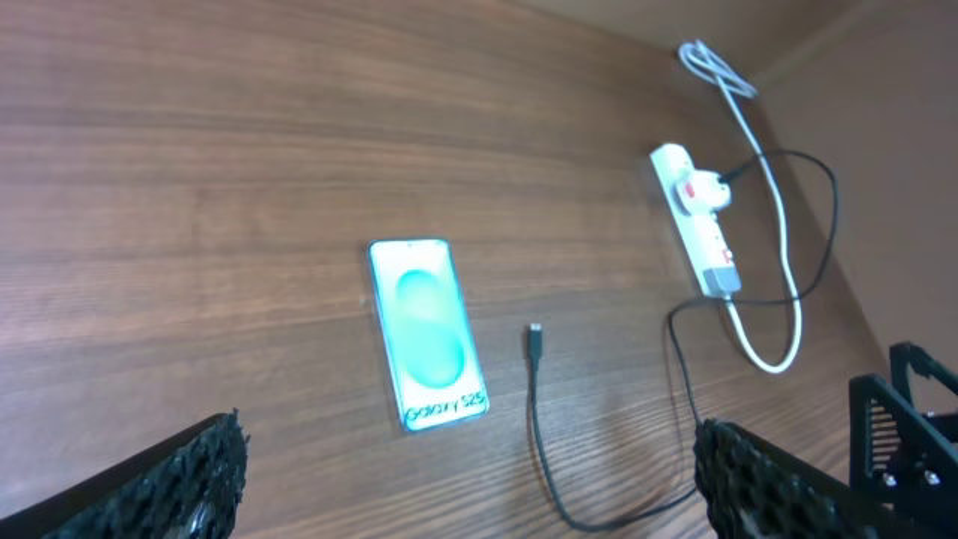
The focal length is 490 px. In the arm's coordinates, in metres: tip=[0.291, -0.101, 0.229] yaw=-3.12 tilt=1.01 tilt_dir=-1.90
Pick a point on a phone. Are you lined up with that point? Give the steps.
Phone: at (424, 319)
Spot straight below the gripper: (276, 486)
Offset right in the picture ≈ 0.086 m
Offset up in the picture ≈ 0.120 m
Picture right, in the arm's axes = (cos(yaw), sin(yaw)) = (cos(-3.12), sin(-3.12)) = (-1.000, -0.022)
Picture up, in the arm's axes = (-sin(yaw), cos(yaw)) = (0.022, -1.000)
Move = offset right × picture right + offset up × picture up = 0.086 × (-1.000, -0.022) + 0.120 × (0.022, -1.000) = (-0.083, -0.122) m
New position = tip + move = (0.291, -0.101) + (-0.083, -0.122) = (0.208, -0.223) m
Distance to move = √((-0.083)² + (-0.122)²) = 0.148 m
Lined up (within 0.02 m)? 0.148 ≥ 0.02, so no
